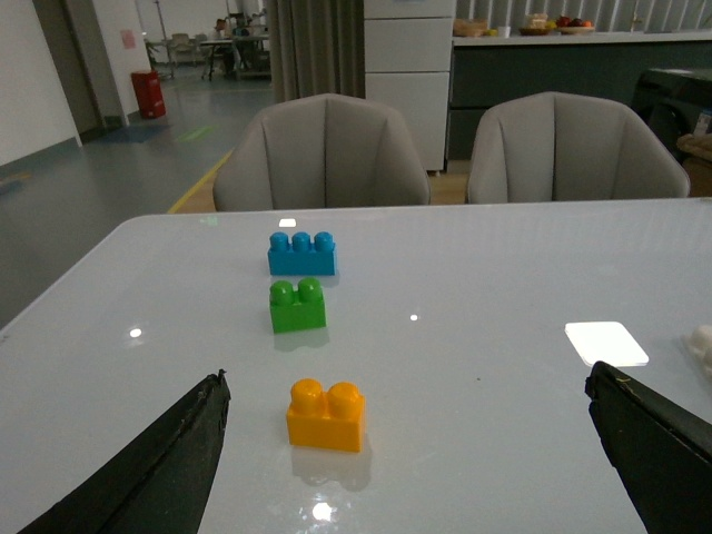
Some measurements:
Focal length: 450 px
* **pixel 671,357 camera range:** 47.4 centimetres
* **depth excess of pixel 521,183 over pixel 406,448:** 63.2 centimetres
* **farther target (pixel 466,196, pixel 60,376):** Pixel 466,196
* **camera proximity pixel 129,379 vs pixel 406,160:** Pixel 129,379
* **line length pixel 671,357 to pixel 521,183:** 62.2 centimetres
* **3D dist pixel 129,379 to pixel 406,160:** 70.4 centimetres
